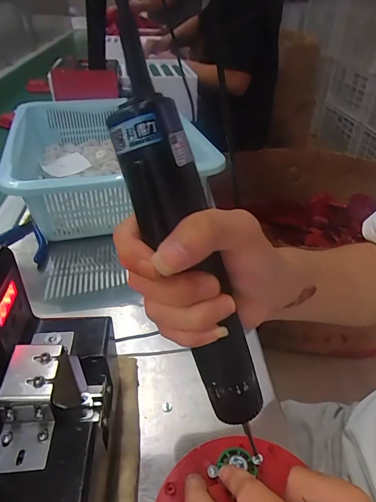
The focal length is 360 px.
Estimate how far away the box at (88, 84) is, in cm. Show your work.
Edges: (49, 83), (119, 83)
Physical size: about 14.1 cm
Apparent size = 119 - 49 = 70 px
Depth = focal length * physical size / apparent size = 360 * 14.1 / 70 = 72.5 cm
